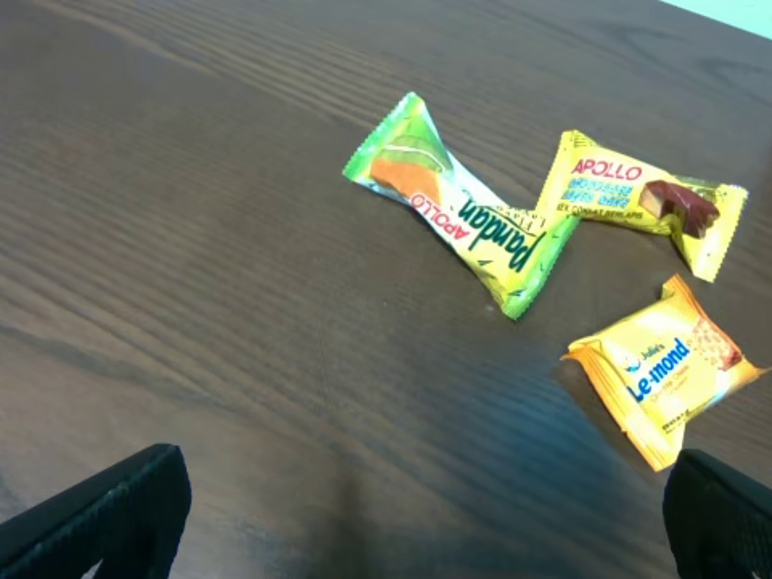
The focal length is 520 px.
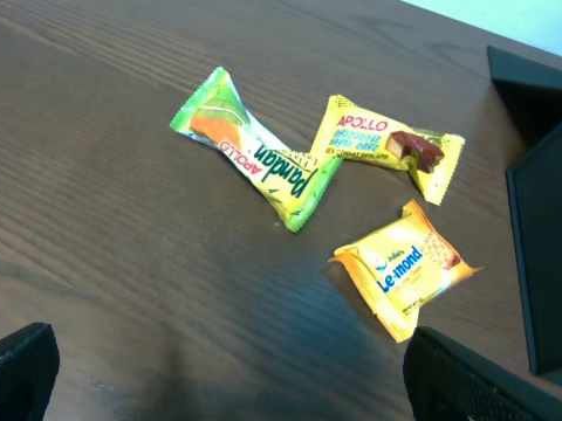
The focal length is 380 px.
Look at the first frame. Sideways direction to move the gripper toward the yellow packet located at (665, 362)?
right
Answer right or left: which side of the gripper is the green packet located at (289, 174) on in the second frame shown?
right
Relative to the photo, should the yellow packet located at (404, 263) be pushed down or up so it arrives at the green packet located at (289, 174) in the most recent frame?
up
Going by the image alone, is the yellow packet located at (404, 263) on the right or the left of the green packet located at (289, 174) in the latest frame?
right
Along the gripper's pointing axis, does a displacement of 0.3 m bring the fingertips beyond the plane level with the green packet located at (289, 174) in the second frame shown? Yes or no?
Yes.
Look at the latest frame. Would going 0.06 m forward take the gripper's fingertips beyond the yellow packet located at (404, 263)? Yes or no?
No.
